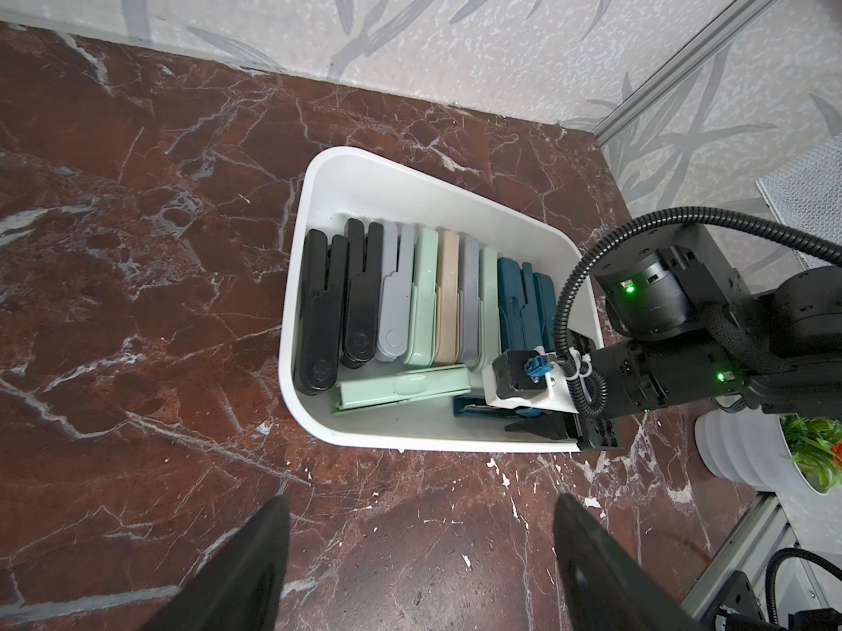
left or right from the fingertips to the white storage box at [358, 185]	left
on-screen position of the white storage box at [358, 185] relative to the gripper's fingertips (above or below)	above
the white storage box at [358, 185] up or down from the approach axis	up
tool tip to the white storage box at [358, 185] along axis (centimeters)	31.6
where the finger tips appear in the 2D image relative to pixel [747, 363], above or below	below
